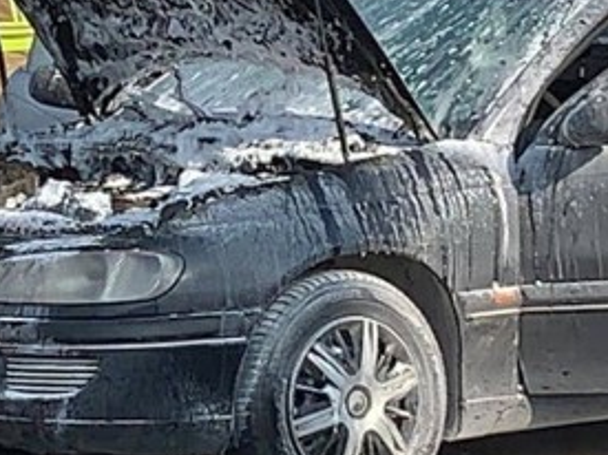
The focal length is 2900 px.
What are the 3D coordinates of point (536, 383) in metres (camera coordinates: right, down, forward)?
(0.60, 0.40, 7.51)

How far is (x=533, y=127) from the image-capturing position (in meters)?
7.61

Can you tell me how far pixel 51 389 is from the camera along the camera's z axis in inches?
273

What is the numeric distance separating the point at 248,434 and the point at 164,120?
1279 millimetres

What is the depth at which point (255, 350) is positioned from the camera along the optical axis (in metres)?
7.00

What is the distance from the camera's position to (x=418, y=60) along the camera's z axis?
7849 mm

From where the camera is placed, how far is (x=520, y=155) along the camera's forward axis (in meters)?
7.51

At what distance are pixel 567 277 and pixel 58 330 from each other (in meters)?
1.39

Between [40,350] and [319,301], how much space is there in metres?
0.70

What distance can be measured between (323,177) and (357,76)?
1.17ft

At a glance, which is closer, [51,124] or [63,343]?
[63,343]

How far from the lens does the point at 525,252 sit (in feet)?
24.4

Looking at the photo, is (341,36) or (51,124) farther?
(51,124)

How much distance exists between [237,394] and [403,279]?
65 cm

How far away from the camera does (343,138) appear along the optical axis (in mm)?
7335

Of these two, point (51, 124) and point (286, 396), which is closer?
point (286, 396)

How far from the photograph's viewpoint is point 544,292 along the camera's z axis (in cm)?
747

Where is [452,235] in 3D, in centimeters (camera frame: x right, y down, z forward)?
(38, 2, 735)

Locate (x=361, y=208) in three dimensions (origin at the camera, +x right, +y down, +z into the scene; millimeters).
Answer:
(143, -47, 7208)

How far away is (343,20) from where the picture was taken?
7.29 meters

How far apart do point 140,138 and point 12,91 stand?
1805mm
